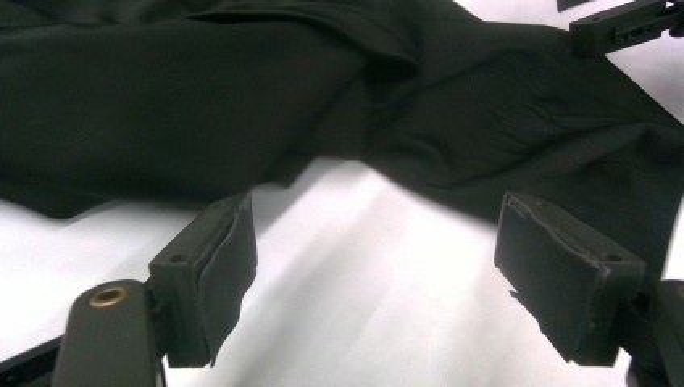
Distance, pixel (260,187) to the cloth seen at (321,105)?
4.7 centimetres.
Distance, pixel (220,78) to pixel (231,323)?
11.2 centimetres.
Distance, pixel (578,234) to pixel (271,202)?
11.5 centimetres.
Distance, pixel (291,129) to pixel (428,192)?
7.2 centimetres.
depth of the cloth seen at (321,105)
16.3 centimetres.
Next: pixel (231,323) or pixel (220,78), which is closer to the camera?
Pixel (231,323).
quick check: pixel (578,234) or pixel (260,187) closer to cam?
Pixel (578,234).
